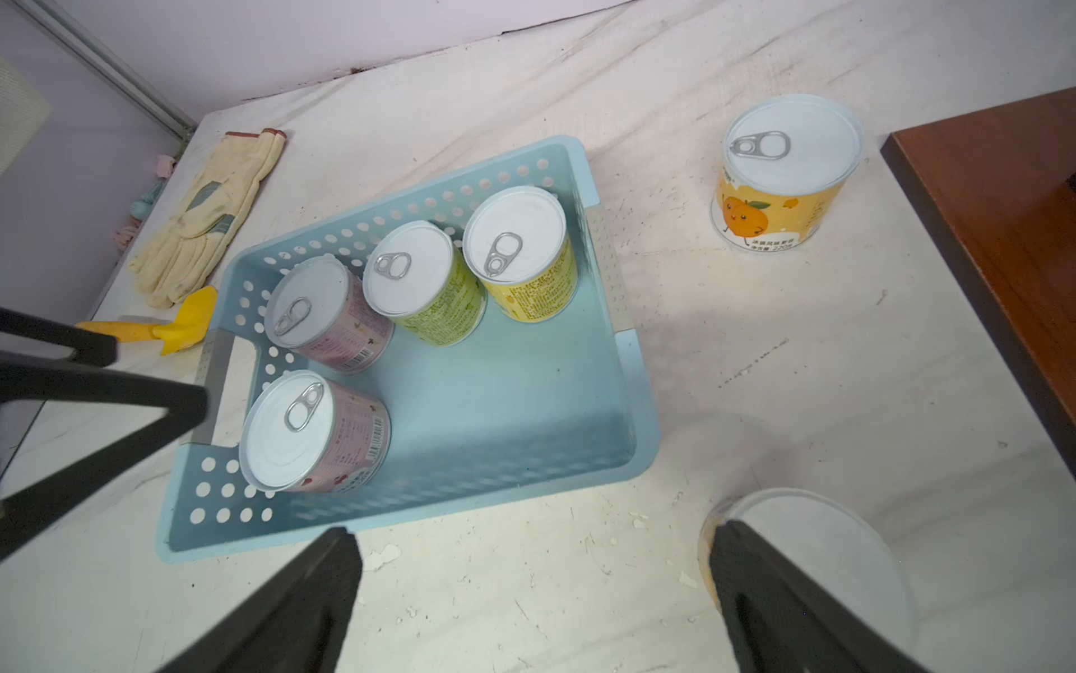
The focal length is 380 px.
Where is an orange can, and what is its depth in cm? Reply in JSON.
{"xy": [792, 144], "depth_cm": 23.6}
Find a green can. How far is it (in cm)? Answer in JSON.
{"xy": [407, 267], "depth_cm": 28.0}
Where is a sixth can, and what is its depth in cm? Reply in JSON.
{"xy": [826, 536], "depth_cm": 14.8}
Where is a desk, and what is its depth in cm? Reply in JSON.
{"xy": [756, 362], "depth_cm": 24.9}
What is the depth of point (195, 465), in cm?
24.4
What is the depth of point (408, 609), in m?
0.250
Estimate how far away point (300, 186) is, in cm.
46.8
